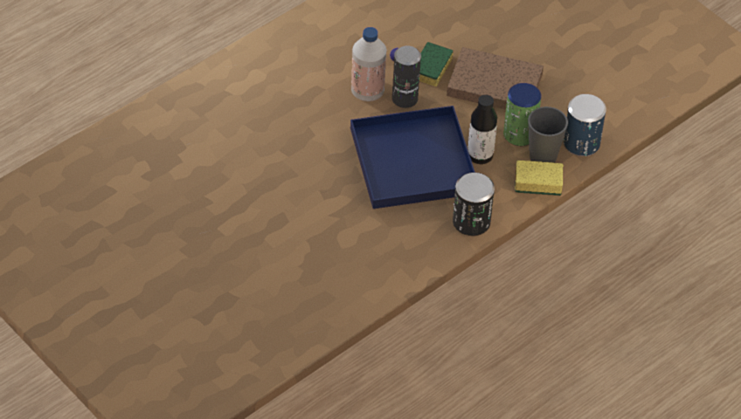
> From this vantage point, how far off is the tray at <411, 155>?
Looks like 4.53m.
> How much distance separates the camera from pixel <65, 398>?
4.99m from the camera.
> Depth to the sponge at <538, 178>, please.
Depth: 4.46m.
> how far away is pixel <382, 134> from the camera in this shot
Roughly 4.56m from the viewpoint.
